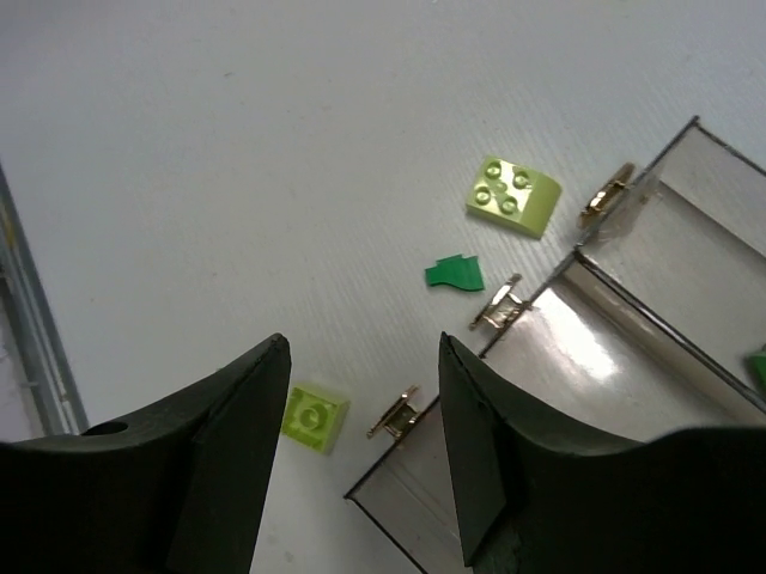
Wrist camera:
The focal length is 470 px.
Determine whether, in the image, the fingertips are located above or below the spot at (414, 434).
The fingertips appear above the spot at (414, 434) in the image.
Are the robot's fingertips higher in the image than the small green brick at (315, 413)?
Yes.
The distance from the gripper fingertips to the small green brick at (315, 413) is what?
Something like 148 millimetres.
